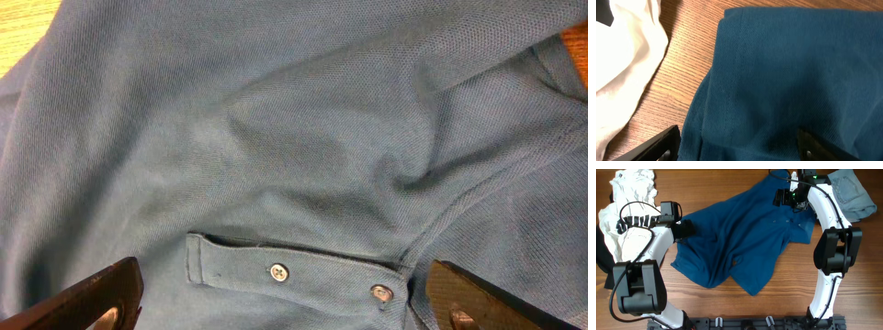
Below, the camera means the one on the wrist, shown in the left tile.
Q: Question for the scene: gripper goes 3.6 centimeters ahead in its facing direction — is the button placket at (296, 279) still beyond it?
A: yes
